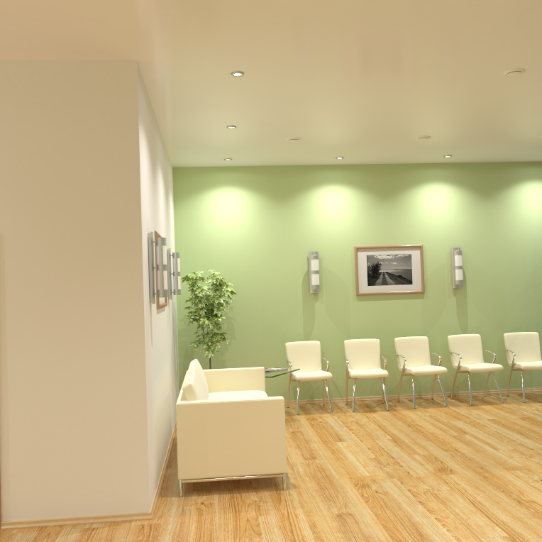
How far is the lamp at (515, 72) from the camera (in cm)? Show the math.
Edges: (504, 74), (525, 71)
Physical span ~ 17.1 cm
Apparent span = sqrt((525 - 504)**2 + (74 - 71)**2) = 21 px
Focal length ~ 630 px
Distance from the camera = focal length * physical span / apparent span = 630 * 17.1 / 21 = 513.0 cm
